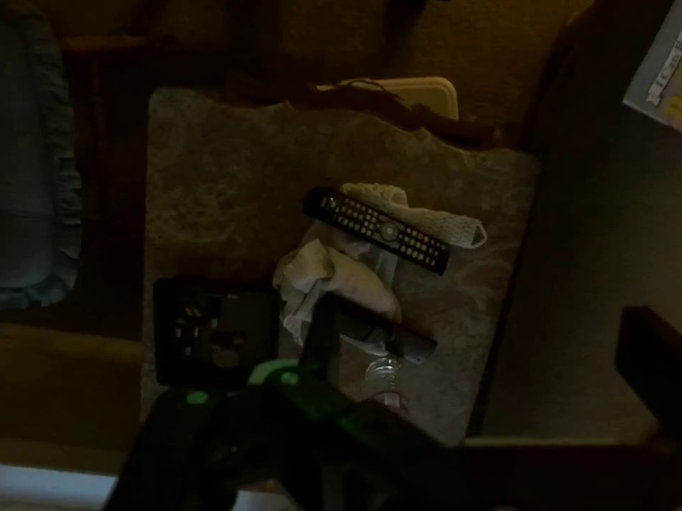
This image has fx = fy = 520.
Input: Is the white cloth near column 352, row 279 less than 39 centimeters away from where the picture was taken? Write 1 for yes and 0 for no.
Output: 0
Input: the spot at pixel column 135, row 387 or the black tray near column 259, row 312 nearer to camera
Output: the black tray near column 259, row 312
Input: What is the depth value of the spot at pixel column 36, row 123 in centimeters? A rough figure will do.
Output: about 84 centimeters
